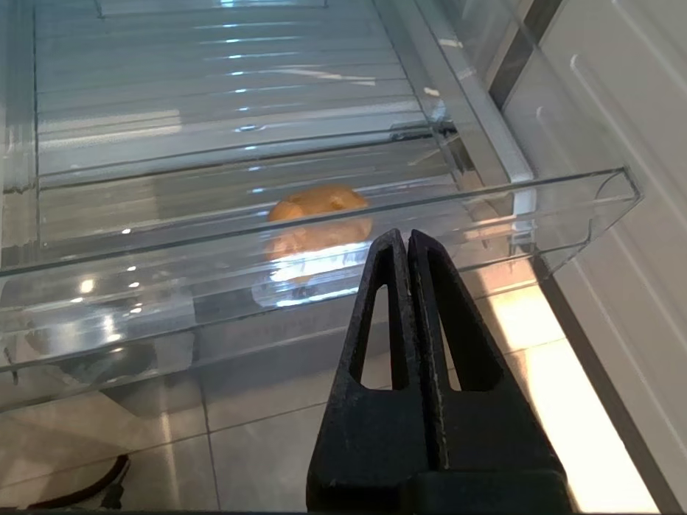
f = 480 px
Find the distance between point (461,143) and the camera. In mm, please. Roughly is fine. 488 mm.
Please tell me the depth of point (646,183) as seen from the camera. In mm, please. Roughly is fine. 347 mm.
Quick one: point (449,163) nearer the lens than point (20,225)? No.
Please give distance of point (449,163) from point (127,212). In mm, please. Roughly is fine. 325 mm.
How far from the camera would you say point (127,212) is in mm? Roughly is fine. 451 mm.
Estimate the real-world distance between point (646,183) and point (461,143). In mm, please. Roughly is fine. 188 mm.
